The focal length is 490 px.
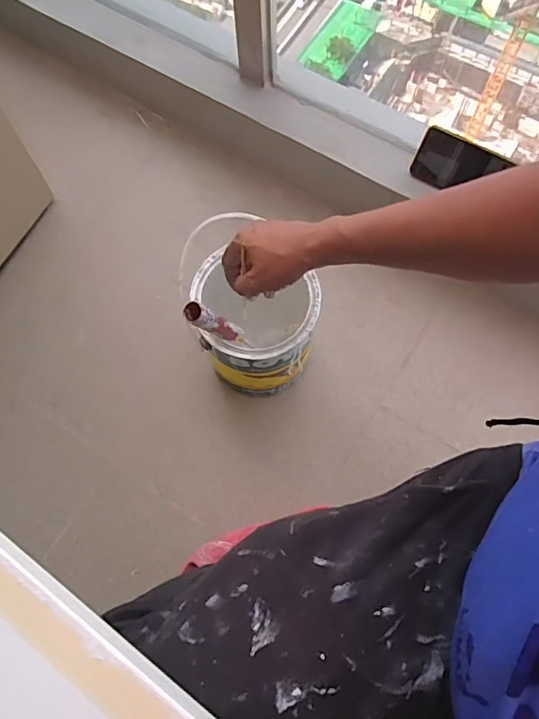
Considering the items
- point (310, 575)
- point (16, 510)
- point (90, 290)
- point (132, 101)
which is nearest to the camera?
point (310, 575)

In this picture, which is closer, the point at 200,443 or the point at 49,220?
the point at 200,443

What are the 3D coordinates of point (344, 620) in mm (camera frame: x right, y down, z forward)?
(47, 163, 308)

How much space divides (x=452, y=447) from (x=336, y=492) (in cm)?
19.3

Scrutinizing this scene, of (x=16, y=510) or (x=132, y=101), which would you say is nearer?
(x=16, y=510)

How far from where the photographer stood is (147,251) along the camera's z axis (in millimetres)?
899

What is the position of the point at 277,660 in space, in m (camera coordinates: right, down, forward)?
(0.005, 0.181, 0.296)

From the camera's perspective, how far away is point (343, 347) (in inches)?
32.20

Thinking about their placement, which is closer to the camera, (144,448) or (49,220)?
(144,448)

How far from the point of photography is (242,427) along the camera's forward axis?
30.38 inches

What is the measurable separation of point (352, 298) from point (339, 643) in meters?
0.619

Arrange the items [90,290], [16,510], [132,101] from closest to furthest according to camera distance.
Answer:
[16,510], [90,290], [132,101]

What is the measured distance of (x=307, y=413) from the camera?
0.783 metres

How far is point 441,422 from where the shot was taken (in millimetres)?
769

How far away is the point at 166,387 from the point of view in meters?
0.792

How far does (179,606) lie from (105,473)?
46.7 centimetres

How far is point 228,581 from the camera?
1.108 feet

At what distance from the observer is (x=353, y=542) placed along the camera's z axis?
0.359 m

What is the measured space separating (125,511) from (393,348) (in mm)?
498

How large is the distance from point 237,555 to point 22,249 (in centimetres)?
74.0

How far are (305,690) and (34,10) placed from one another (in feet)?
3.729

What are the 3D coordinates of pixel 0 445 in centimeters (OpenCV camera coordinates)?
(-42.5, 13.6, 78.0)

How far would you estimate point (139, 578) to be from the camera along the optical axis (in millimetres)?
707
